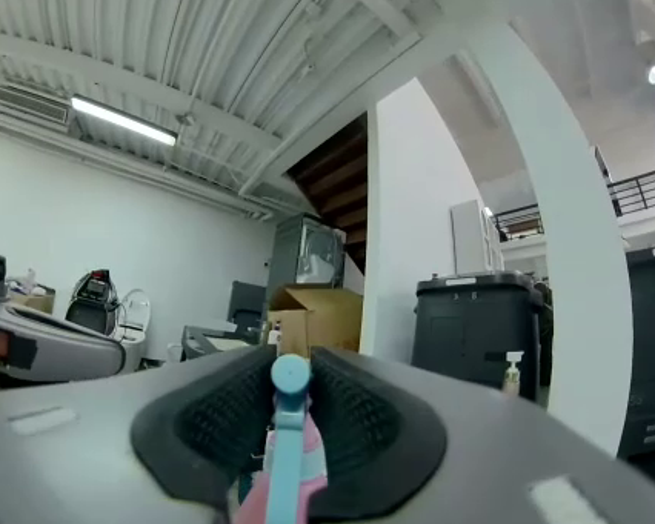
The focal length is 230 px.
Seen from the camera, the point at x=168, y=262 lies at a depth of 2.77 m.
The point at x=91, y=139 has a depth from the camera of 2.06 m.
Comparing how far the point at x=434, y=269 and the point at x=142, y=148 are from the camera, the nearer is the point at x=434, y=269.
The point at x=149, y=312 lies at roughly 2.52 m from the camera.
